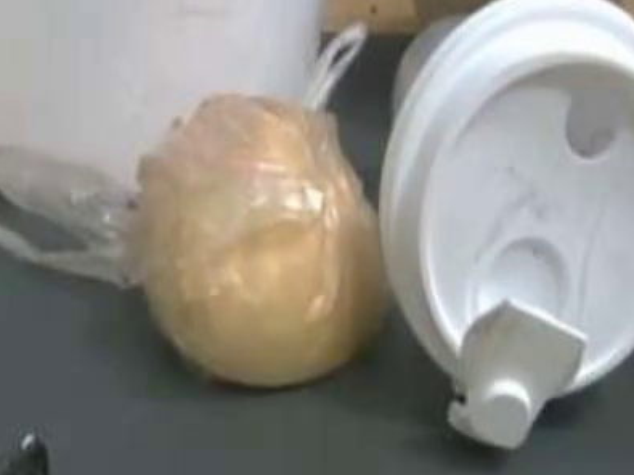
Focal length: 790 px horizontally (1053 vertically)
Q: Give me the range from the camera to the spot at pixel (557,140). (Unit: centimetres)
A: 21.0 centimetres.
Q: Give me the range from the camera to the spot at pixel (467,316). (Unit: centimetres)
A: 21.9 centimetres.
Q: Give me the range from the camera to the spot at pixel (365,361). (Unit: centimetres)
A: 25.5 centimetres.
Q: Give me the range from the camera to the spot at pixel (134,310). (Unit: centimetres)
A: 27.7 centimetres.
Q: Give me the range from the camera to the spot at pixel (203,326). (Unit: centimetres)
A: 23.2 centimetres.
